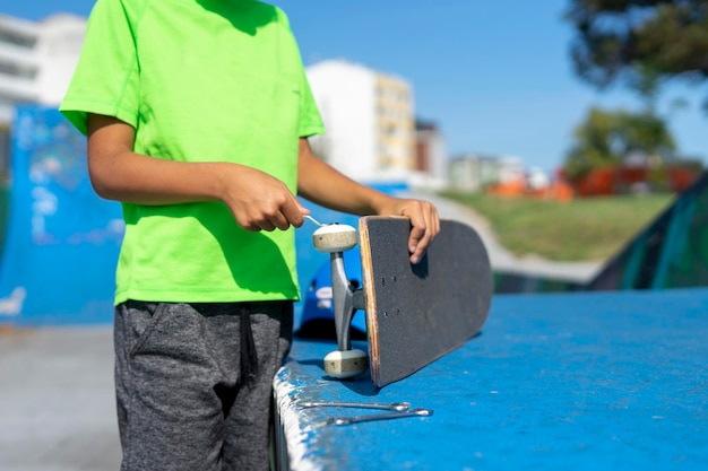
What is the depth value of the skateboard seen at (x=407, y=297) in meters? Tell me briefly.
1.66 meters, roughly.
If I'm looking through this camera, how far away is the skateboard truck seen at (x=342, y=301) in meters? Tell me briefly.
Roughly 1.59 meters from the viewpoint.
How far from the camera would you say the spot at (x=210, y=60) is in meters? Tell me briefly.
1.66 meters or so.
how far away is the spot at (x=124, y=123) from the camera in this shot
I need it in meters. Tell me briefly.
Its depth is about 1.61 meters.
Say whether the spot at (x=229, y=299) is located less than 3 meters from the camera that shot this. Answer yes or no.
Yes
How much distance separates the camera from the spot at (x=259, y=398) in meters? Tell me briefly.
Looks like 1.66 meters.
